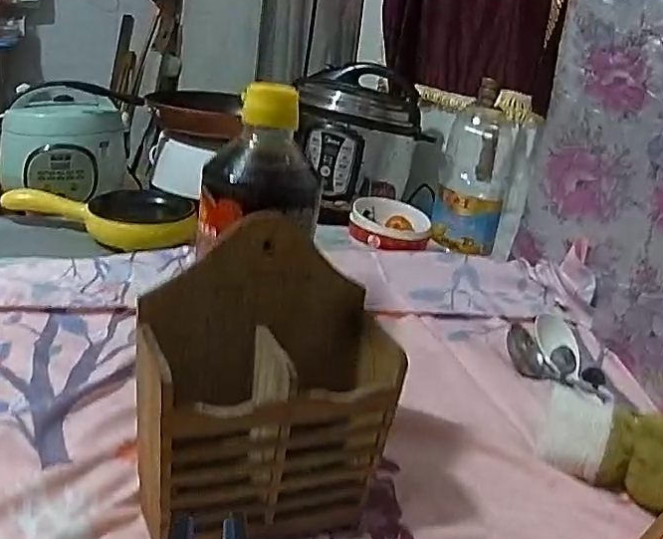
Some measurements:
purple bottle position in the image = not found
shallower of the brown wooden two-compartment utensil holder near x=271, y=398 and the point at x=108, y=321 = the brown wooden two-compartment utensil holder near x=271, y=398
camera depth of the yellow pan = 78.0 centimeters
distance from the dark sauce bottle near x=256, y=168 to the point at x=588, y=153 = 60.8 centimeters
the point at x=170, y=289 camera distance = 33.2 centimeters
